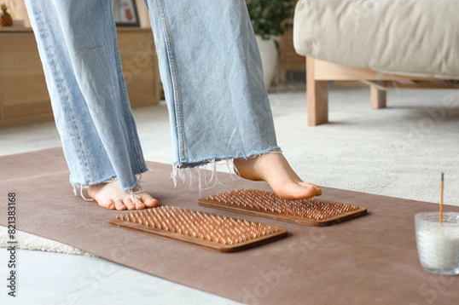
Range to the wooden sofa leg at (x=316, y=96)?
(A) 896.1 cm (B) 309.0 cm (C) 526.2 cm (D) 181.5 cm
B
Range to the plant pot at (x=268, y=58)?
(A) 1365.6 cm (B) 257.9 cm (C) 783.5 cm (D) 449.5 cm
D
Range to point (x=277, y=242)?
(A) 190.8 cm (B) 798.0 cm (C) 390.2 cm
A
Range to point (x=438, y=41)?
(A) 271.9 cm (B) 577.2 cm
A
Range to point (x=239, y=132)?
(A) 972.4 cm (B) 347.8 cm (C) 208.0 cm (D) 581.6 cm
C
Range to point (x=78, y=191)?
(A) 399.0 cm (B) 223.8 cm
B
